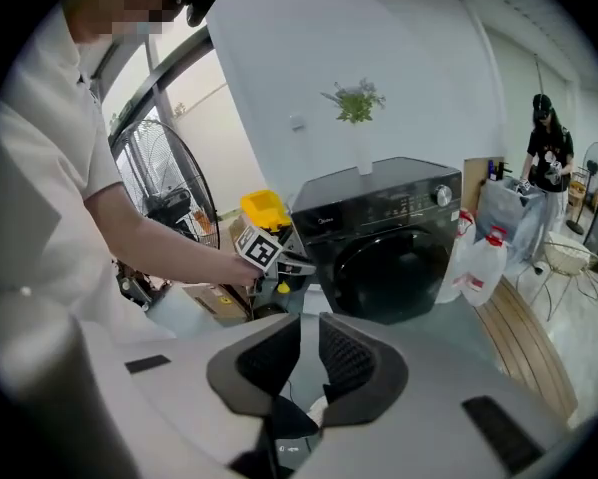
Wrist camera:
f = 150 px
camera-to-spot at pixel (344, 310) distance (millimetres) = 706
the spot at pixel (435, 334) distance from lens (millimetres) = 591
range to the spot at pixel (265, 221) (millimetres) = 1351
